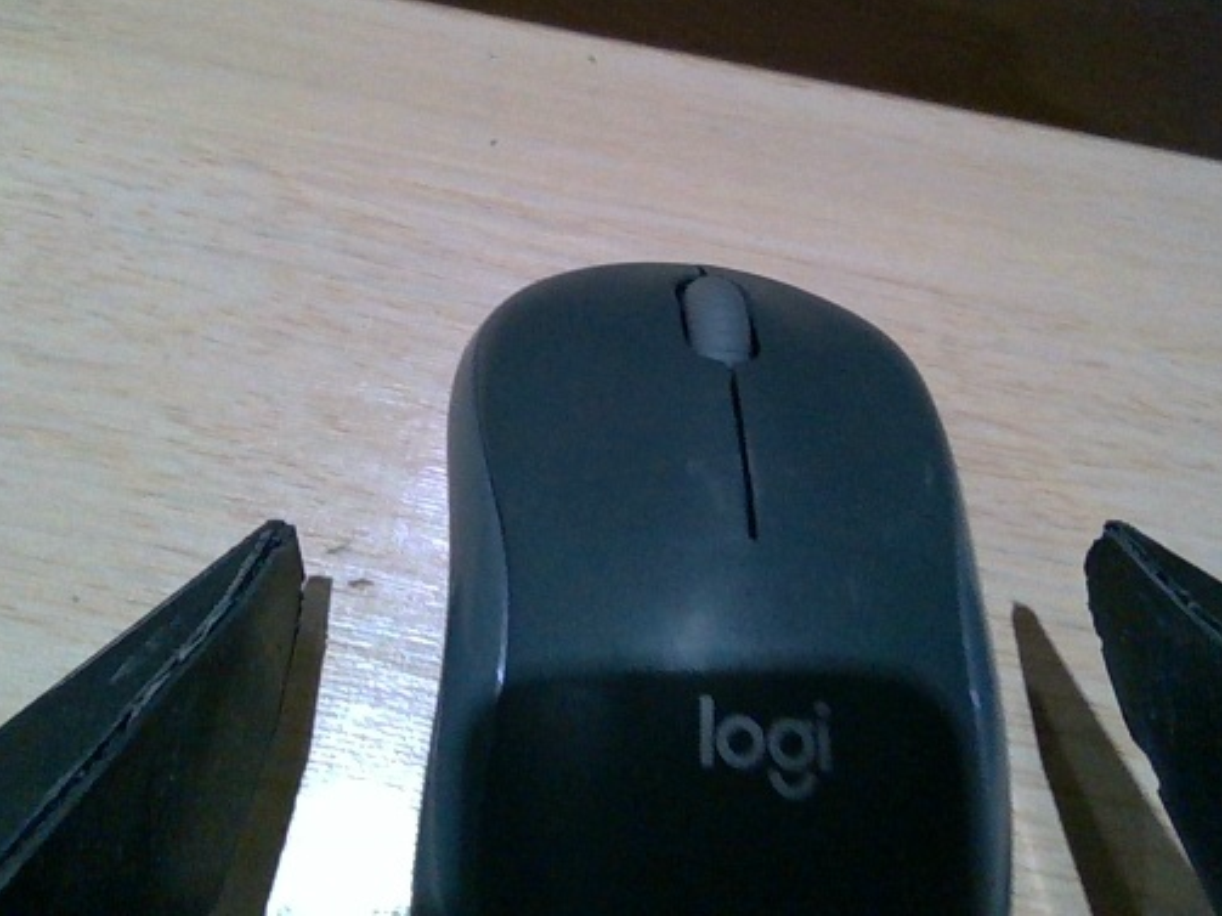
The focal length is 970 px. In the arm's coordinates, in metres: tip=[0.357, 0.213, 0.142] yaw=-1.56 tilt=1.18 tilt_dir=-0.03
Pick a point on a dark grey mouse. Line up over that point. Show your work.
Dark grey mouse: at (717, 577)
Where the gripper would land: (684, 561)
Error right in the image: about 0.000 m
Error up in the image: about -0.007 m
Image right, in the arm's axes = (cos(yaw), sin(yaw)) = (cos(-1.56), sin(-1.56)) = (0.011, -1.000)
Image up, in the arm's axes = (-sin(yaw), cos(yaw)) = (1.000, 0.011)
Move = error right * image right + error up * image up = 0.000 * (0.011, -1.000) + (-0.007) * (1.000, 0.011) = (-0.007, 0.000) m
New position = tip + move = (0.357, 0.213) + (-0.007, 0.000) = (0.350, 0.213) m
Distance to move = sqrt((-0.007)^2 + 0.000^2) = 0.007 m
Lined up already (within 0.02 m)? 0.007 < 0.02, so yes
